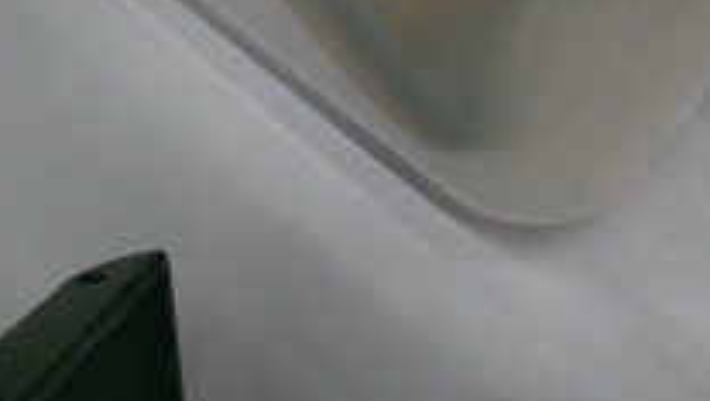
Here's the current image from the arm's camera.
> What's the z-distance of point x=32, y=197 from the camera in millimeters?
130 mm
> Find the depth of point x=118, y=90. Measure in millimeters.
148 mm
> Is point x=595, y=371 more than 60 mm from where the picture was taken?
Yes
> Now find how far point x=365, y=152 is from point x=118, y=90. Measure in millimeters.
49 mm
